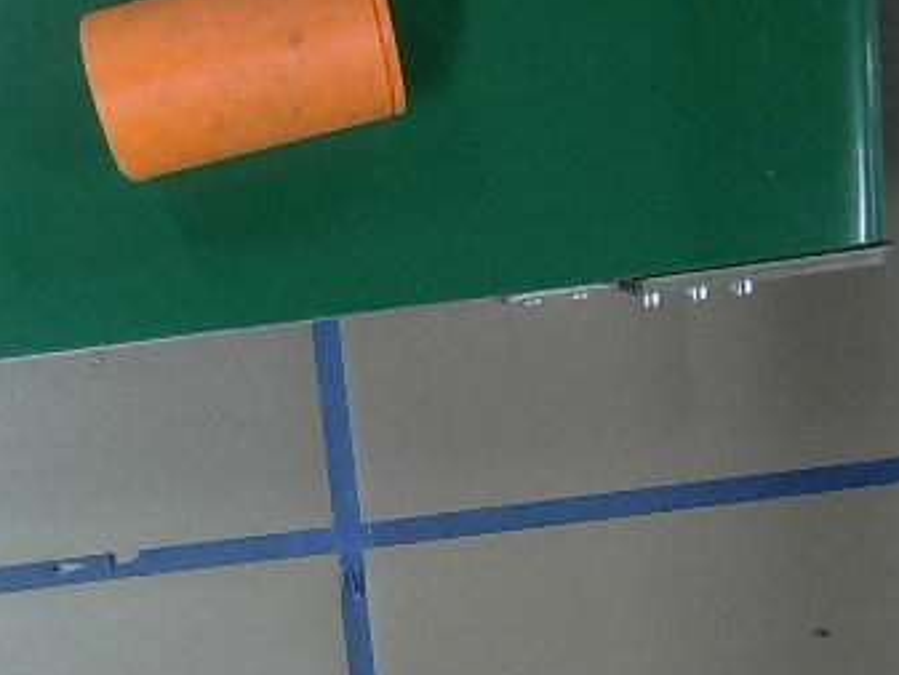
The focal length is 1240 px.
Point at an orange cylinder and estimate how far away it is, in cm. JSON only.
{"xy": [268, 57], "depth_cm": 32.9}
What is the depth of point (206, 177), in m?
0.367
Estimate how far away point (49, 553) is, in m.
0.464
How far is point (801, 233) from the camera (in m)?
0.369
